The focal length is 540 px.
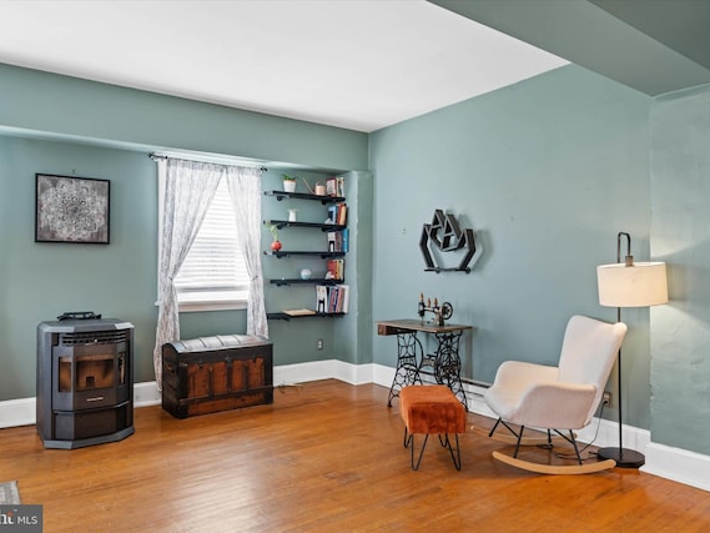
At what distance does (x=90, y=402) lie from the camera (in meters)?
3.91

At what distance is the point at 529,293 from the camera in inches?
171

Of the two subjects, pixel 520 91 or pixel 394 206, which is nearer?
pixel 520 91

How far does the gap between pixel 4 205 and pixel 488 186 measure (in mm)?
4050

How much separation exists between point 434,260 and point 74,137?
3.34 metres

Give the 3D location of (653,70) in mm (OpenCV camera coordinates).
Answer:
(1656, -1088, 2969)

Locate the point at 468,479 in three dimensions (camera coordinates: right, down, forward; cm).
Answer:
(69, 130, 326)

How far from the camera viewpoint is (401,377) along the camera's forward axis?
5.57 metres

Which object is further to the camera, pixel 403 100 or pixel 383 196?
pixel 383 196

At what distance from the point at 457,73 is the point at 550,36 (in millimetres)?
1807

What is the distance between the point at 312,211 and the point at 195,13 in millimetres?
3115

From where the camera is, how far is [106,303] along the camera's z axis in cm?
483

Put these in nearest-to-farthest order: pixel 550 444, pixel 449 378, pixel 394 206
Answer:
1. pixel 550 444
2. pixel 449 378
3. pixel 394 206

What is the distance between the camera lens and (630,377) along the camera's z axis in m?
3.68

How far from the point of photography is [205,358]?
4771mm

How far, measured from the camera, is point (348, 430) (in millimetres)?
4281

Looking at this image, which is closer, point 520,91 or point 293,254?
point 520,91

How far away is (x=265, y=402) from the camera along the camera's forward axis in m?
5.07

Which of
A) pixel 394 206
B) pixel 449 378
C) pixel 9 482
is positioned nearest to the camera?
pixel 9 482

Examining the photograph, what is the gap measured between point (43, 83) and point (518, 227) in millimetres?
3952

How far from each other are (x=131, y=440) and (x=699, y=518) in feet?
12.1

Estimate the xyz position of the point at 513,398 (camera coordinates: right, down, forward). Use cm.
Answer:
(110, 92, 371)

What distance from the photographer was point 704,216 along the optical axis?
3.16 metres
